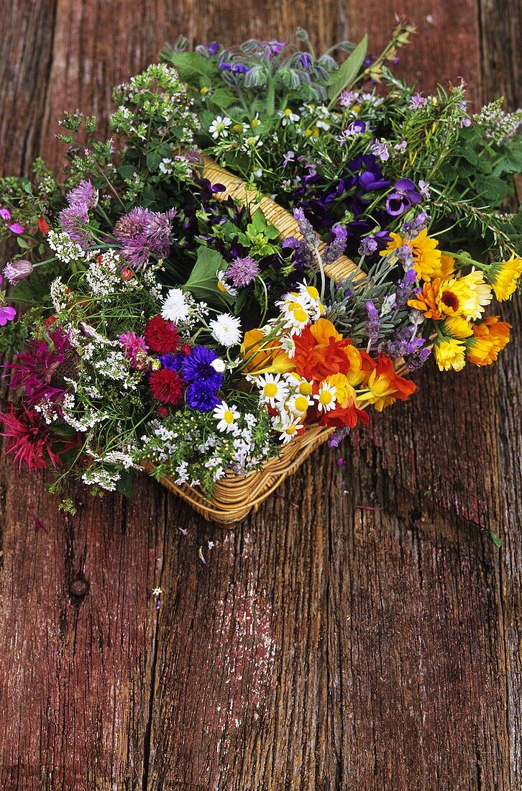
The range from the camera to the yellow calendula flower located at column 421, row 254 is 87.6 centimetres.
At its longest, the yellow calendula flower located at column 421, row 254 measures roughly 5.7 centimetres.
